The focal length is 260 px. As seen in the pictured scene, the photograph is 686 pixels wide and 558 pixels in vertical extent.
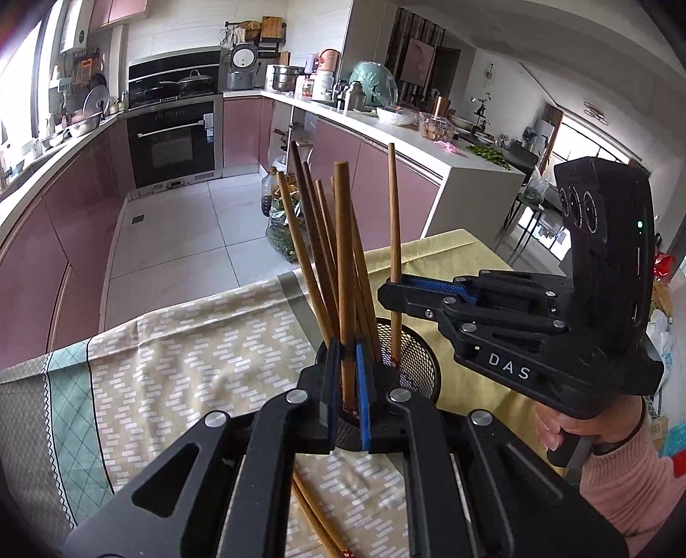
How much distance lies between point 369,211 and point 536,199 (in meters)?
1.834

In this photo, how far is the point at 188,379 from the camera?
0.219 meters

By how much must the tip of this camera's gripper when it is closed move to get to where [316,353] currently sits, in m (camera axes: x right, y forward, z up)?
(-0.032, 0.144, -0.047)

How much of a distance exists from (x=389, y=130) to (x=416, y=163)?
221 millimetres

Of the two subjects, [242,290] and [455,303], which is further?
[242,290]

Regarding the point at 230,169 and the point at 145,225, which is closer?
the point at 145,225

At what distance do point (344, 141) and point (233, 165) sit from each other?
1.501 m

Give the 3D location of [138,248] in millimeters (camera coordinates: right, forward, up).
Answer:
(-1333, 1299, 187)

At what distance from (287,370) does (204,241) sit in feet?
4.873

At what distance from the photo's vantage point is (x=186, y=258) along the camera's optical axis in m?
1.328

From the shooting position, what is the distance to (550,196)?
3414 mm

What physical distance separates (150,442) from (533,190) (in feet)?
8.727

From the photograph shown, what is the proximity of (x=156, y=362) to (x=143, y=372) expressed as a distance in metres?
0.019

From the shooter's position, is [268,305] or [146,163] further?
[146,163]

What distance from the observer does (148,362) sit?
0.213 metres

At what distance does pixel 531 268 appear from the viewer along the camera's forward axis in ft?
8.471

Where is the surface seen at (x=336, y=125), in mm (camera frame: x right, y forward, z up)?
(-44, 1030, 672)

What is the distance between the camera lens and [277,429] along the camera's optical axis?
6.3 cm

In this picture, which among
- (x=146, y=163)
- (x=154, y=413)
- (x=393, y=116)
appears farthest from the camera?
(x=146, y=163)

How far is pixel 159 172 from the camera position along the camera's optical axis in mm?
1690

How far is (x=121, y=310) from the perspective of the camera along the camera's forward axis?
0.980 metres

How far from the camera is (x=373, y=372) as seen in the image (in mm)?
96

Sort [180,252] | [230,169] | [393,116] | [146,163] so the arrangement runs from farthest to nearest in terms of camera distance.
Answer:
[230,169] → [146,163] → [180,252] → [393,116]

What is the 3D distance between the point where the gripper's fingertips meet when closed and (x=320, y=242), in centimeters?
6.6

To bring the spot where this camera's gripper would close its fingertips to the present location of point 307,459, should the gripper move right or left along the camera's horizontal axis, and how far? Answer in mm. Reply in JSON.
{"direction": "left", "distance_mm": 34}

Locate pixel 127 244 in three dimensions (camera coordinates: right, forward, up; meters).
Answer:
(-1.457, 1.306, 0.223)

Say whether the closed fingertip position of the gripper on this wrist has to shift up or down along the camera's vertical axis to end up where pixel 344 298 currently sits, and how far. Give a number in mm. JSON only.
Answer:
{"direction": "up", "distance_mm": 25}
